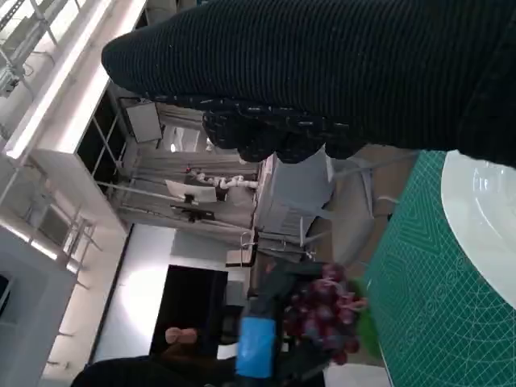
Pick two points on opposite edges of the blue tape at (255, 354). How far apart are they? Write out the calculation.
Actual size ≈ 2.9 cm
Edges: (237, 346), (273, 349)
Size in pixels = √((273 − 237)² + (349 − 346)²) = 36 px
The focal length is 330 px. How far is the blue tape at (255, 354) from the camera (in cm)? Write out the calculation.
Distance = focal length × actual size / size in pixels = 330 × 2.9 / 36 = 26.6 cm
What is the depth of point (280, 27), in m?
0.074
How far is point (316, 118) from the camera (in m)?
0.077
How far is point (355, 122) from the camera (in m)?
0.074
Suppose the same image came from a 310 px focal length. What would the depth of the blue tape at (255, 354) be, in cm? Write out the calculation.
Distance = focal length × actual size / size in pixels = 310 × 2.9 / 36 = 25.0 cm
